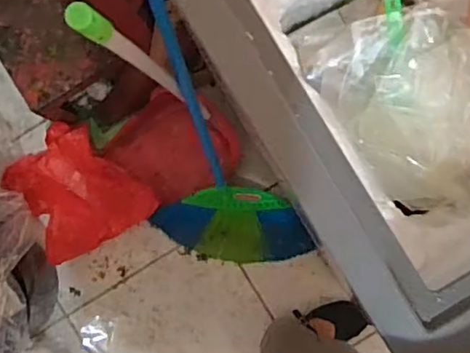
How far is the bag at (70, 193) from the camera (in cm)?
127.7
